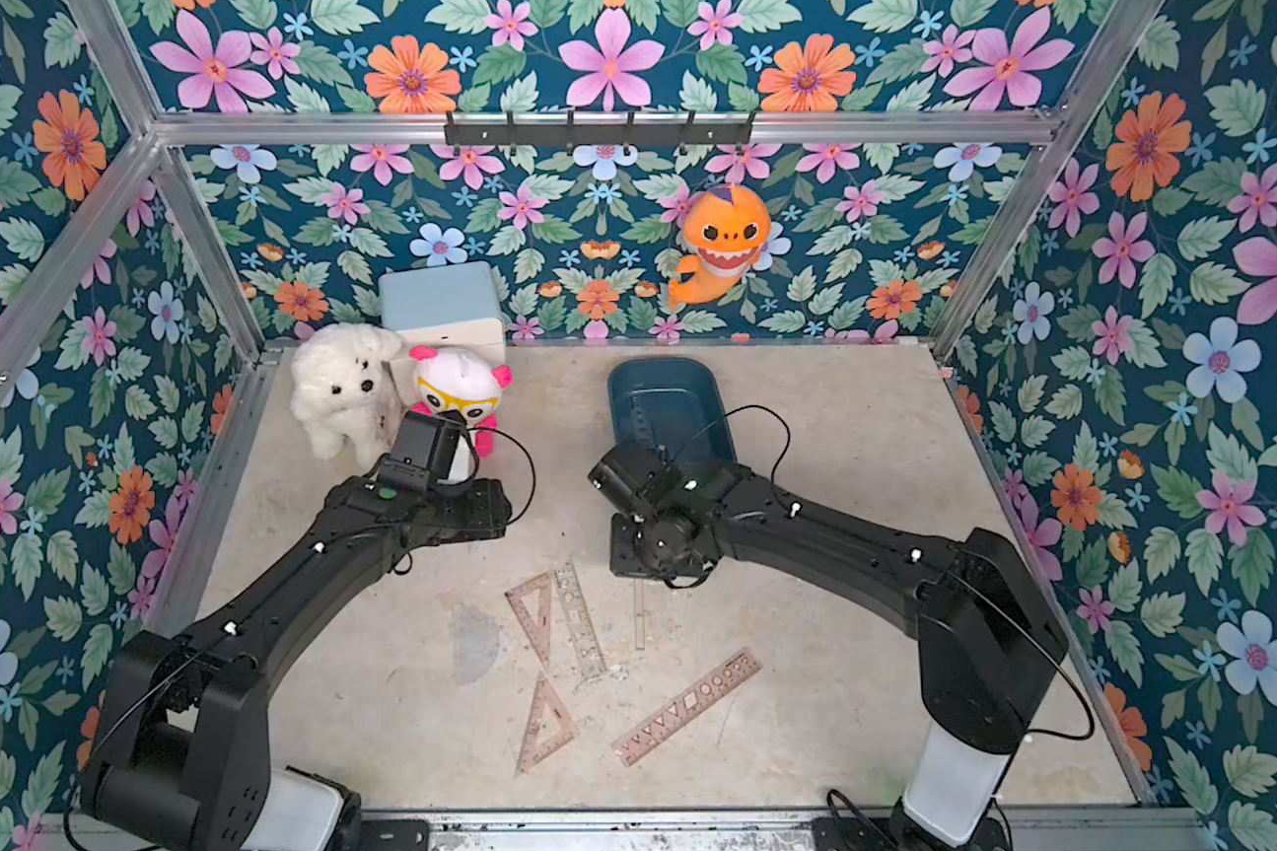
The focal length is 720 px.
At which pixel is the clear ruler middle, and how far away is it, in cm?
(585, 647), 90.1 cm
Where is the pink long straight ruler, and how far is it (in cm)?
(716, 684), 87.2 cm
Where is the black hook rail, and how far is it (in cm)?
(679, 130), 93.4 cm
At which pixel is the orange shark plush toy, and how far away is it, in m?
(725, 230), 0.984 m
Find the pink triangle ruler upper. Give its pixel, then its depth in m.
(546, 581), 0.953 m
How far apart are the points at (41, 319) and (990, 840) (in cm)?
112.5
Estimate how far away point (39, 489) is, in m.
0.796
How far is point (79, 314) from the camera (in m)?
0.852
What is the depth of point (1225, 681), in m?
0.751
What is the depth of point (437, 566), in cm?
97.1
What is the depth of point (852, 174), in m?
1.030
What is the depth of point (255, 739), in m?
0.446
